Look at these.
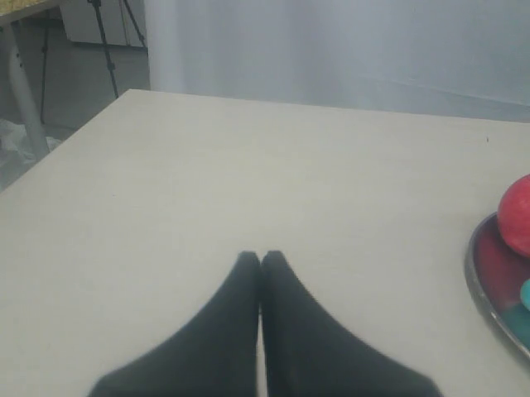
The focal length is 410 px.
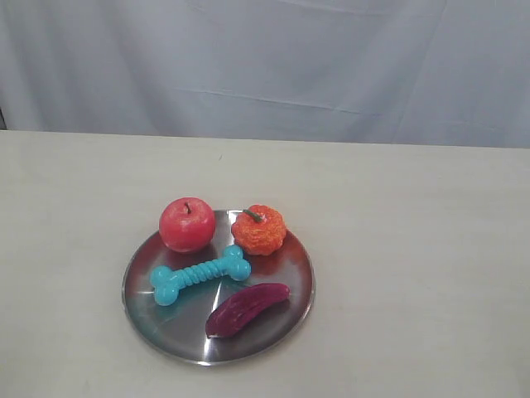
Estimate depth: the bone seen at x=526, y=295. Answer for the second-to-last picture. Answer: around 315 millimeters
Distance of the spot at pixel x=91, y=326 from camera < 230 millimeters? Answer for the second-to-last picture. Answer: no
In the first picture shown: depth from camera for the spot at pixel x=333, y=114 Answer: around 642 millimeters
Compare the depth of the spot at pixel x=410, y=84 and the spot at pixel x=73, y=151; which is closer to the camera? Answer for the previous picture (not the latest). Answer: the spot at pixel x=73, y=151
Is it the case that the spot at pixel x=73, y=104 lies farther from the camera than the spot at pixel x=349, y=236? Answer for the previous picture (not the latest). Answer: yes
